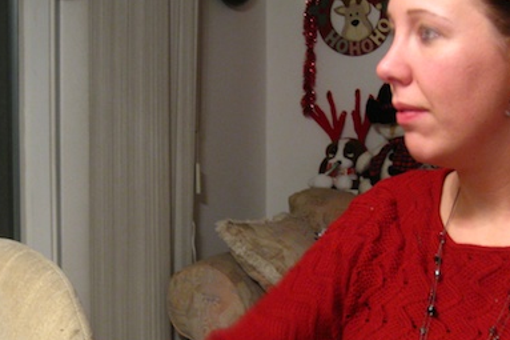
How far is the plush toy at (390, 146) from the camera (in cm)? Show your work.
Edges: (382, 84), (414, 169)
Real span ≈ 32.2 cm
Apparent span = √((414 − 382)² + (169 − 84)²) = 91 px
Focal length ≈ 1140 px
Distance = focal length × real span ÷ apparent span = 1140 × 32.2 ÷ 91 = 403.4 cm
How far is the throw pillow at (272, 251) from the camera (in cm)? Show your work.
Edges: (217, 222), (277, 283)
Real span ≈ 25.9 cm
Apparent span = √((277 − 217)² + (283 − 222)²) = 86 px
Distance = focal length × real span ÷ apparent span = 1140 × 25.9 ÷ 86 = 343.3 cm
